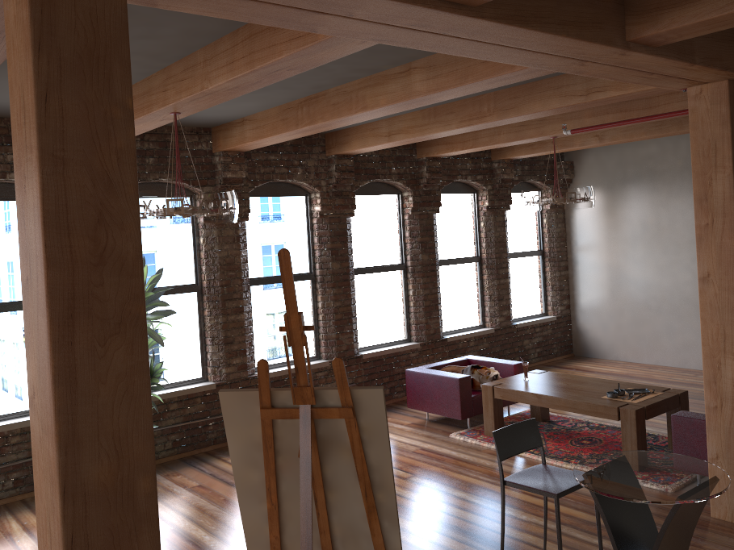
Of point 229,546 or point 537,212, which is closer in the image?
point 229,546

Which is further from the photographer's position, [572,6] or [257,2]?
[572,6]

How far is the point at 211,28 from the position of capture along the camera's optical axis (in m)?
4.01

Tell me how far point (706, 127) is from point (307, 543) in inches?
154

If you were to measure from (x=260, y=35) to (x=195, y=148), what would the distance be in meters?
3.79

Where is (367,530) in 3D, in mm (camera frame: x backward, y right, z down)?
(-3097, 4, 1082)

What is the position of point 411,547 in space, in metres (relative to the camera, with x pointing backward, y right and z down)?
(-5.01, 0.31, 1.87)

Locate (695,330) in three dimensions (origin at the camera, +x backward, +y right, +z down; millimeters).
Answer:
(-9927, 4583, 770)

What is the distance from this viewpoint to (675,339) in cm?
1017

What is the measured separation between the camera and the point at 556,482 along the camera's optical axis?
4066 mm

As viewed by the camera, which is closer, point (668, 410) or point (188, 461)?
point (668, 410)

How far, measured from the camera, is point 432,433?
25.3ft

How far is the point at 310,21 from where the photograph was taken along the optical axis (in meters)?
2.96

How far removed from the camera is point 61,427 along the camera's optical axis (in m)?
2.13

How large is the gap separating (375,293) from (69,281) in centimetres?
718

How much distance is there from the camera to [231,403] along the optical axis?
3013 millimetres

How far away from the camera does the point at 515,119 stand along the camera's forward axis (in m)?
6.37

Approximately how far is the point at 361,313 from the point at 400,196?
1654 mm

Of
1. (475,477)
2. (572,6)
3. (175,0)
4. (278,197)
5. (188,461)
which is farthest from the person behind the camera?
(278,197)

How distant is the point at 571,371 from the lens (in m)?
10.4

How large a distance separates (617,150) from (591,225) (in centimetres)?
123

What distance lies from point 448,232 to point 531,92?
416cm

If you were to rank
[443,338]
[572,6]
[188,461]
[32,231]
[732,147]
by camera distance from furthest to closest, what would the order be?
[443,338]
[188,461]
[732,147]
[572,6]
[32,231]
